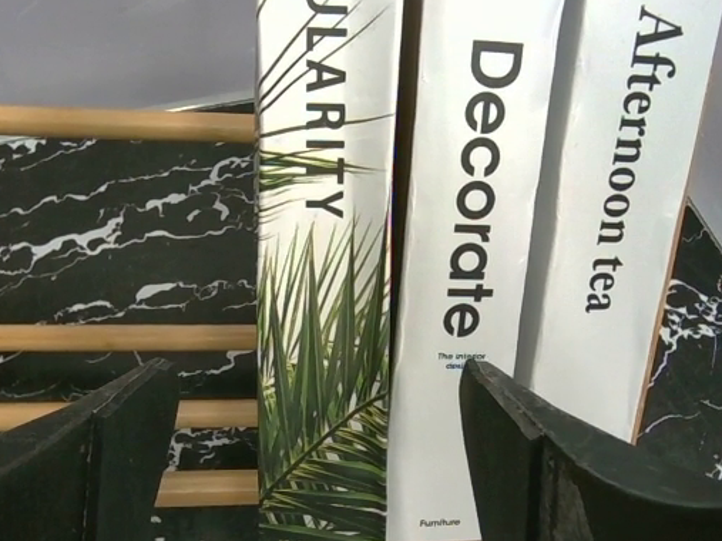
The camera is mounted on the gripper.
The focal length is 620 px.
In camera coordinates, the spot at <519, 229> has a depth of nineteen centimetres.
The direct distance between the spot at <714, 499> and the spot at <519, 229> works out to thirteen centimetres.
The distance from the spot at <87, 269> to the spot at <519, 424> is thirty-seven centimetres.
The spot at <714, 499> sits six centimetres from the camera.
